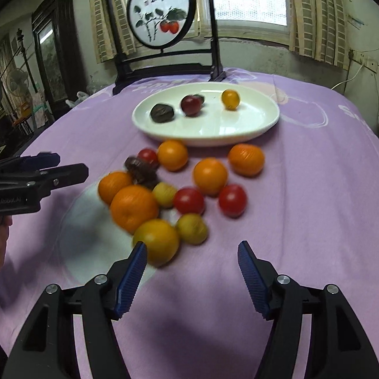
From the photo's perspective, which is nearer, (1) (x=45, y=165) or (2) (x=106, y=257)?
(2) (x=106, y=257)

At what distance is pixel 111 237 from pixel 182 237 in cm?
8.0

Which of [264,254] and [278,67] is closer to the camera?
[264,254]

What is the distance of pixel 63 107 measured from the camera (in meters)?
1.301

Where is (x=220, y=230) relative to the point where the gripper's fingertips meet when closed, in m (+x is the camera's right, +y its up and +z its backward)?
(0.025, 0.005, -0.036)

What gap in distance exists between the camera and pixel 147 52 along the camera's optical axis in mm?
968

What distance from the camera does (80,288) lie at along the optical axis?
67 millimetres

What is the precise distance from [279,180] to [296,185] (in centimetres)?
2.3

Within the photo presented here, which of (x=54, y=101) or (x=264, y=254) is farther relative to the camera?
(x=54, y=101)

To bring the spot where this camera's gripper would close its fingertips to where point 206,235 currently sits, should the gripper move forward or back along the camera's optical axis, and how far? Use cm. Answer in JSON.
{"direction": "forward", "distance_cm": 2.4}

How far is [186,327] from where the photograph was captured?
0.356 feet

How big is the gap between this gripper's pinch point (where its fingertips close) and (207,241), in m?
0.033

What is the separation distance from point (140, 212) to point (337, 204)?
0.214 meters

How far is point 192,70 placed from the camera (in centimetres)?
45.5

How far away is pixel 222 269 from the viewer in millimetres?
138

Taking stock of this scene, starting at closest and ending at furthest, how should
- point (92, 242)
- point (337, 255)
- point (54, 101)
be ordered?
point (337, 255)
point (92, 242)
point (54, 101)

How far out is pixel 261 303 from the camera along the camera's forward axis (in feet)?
0.216

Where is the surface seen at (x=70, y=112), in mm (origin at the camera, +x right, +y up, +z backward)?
(-402, 264, -465)

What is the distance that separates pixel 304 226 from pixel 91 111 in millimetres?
555

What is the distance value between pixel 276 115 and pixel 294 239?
190 mm

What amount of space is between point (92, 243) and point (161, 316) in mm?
106

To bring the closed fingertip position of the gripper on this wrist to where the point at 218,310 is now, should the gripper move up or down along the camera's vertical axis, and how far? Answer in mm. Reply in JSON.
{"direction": "down", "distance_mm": 51}

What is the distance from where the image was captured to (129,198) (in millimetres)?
151

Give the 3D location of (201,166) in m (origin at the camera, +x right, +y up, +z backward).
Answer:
(0.013, 0.024, -0.181)

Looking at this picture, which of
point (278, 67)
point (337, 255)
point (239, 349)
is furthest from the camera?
point (278, 67)

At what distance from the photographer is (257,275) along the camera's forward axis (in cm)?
7.7

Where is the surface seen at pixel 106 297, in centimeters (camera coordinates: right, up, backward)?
(-3.7, -4.7, -6.3)
